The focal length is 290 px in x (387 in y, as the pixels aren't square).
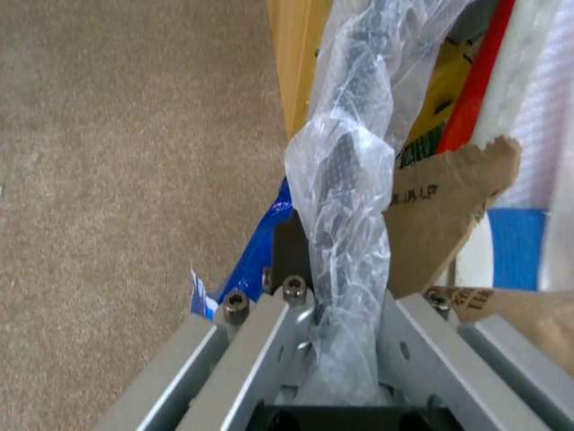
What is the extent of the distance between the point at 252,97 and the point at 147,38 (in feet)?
0.721

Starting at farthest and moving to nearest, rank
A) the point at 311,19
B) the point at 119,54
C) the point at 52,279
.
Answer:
1. the point at 119,54
2. the point at 52,279
3. the point at 311,19

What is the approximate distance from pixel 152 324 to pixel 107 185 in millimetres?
185

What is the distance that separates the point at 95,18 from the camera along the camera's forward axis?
54.7 centimetres

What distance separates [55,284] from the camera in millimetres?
412

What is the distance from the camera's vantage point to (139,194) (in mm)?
461

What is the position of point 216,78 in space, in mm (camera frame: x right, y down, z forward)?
(-129, -193, 536)

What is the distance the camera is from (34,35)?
525mm

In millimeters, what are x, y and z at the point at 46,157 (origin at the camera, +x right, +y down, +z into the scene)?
(-385, -73, 463)

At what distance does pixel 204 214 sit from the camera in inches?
18.21

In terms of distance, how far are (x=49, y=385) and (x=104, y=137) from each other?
0.286 m

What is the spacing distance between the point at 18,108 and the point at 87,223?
210 mm

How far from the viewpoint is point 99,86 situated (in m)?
0.507

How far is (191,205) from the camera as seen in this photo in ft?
1.524

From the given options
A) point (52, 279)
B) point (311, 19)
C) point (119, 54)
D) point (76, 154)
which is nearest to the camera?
point (311, 19)

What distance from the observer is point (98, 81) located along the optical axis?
0.510 m

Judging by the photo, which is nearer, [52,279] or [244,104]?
[52,279]

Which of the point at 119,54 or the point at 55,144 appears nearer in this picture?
the point at 55,144

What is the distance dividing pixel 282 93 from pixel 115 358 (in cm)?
40.9

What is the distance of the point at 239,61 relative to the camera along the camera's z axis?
1.804 ft

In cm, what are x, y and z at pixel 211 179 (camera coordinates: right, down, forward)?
(-12.3, -4.7, 48.0)

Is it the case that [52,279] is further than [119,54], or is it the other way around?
[119,54]
